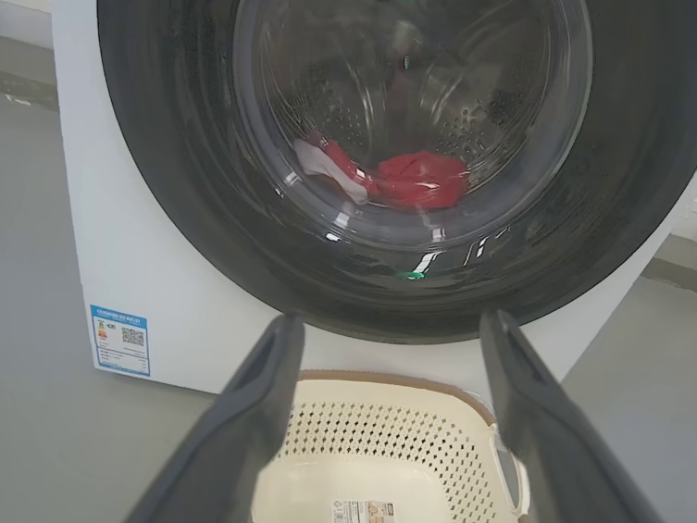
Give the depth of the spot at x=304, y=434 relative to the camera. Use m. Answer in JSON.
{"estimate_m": 0.589}
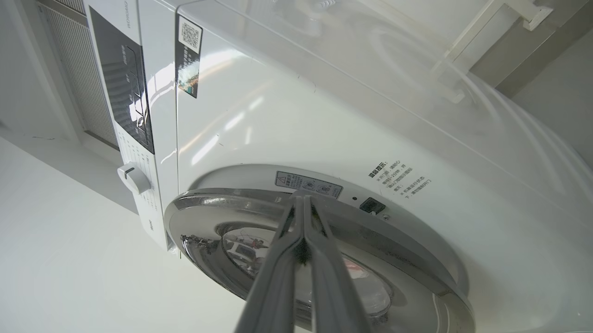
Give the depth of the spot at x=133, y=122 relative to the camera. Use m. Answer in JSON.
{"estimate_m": 0.273}
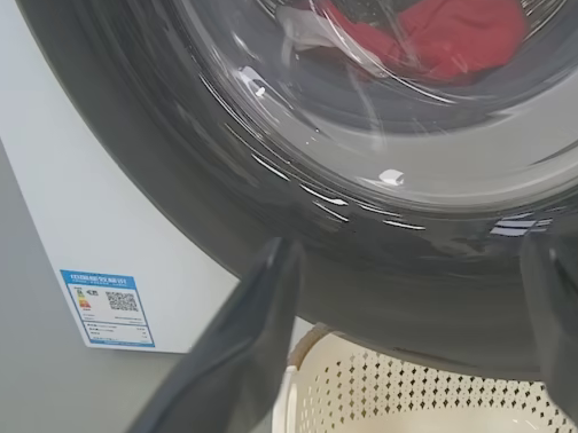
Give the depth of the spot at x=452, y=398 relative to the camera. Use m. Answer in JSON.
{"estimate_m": 0.565}
